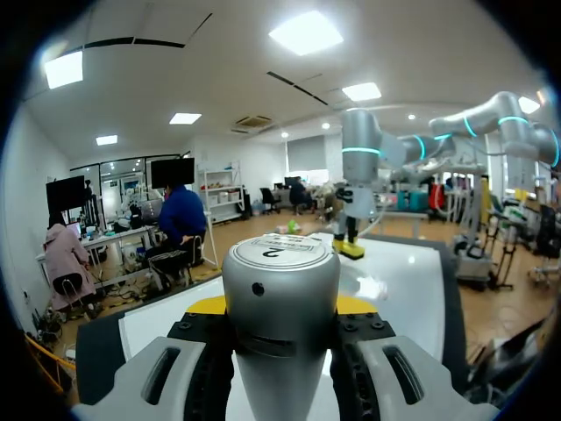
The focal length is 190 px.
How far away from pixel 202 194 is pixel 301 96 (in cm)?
349.9

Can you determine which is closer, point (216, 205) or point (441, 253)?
point (441, 253)

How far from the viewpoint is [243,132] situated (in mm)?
4871

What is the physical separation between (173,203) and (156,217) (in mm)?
615

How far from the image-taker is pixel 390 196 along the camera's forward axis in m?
1.749

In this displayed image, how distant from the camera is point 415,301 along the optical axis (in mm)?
318

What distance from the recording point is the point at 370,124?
0.381 meters

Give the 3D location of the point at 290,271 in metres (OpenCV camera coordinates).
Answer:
(0.002, 0.019, 0.064)

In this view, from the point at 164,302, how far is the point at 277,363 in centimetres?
46.7

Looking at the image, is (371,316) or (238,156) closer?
(371,316)

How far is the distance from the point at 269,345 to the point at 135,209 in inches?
79.57

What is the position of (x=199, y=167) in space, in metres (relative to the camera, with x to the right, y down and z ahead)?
(-2.348, -1.351, 4.593)

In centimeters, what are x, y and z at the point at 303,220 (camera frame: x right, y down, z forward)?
(46.6, 8.5, 462.5)

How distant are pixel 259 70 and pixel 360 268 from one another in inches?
104.93

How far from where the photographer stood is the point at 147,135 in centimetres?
341.4

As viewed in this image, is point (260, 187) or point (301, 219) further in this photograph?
point (260, 187)

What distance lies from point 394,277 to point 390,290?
0.069 m

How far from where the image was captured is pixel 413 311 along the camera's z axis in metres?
0.289

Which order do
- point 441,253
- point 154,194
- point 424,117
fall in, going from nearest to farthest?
1. point 441,253
2. point 154,194
3. point 424,117

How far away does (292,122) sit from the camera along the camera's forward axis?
436.5cm

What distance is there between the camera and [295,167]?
5.978 m

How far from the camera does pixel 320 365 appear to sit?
0.249 feet

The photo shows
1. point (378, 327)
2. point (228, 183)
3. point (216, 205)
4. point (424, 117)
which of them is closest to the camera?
point (378, 327)
